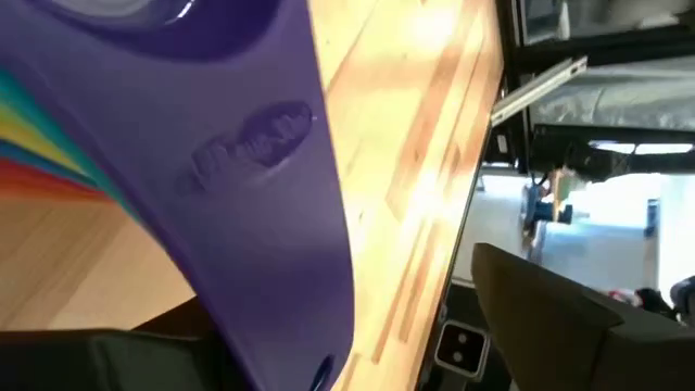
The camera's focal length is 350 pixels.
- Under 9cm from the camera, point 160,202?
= yes
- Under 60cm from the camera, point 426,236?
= yes
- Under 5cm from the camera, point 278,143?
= no
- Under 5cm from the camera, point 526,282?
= no
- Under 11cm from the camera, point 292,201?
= yes
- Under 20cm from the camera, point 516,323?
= yes
